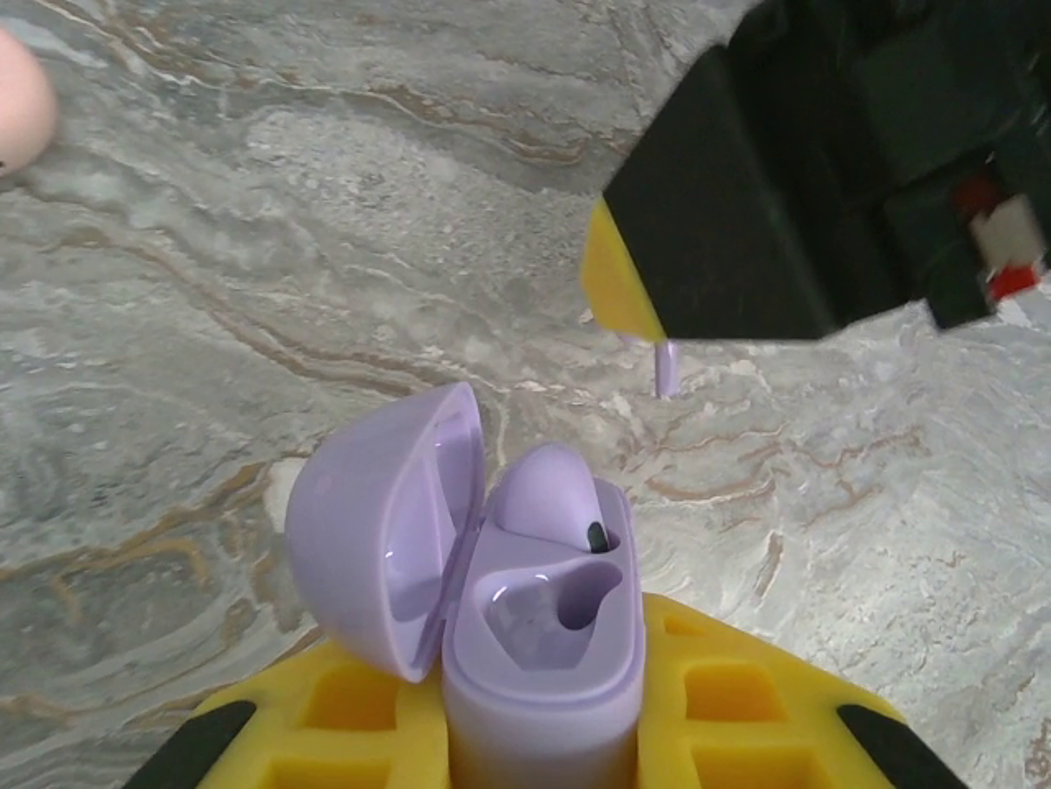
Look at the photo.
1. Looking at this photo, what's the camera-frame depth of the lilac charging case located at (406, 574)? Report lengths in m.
approx. 0.066 meters
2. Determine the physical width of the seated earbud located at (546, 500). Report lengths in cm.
approx. 1.2 centimeters
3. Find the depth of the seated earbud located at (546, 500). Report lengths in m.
approx. 0.077 meters
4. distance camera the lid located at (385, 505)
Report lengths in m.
approx. 0.063 meters
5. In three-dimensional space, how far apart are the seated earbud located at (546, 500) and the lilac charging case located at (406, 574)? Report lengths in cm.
approx. 2.0 centimeters
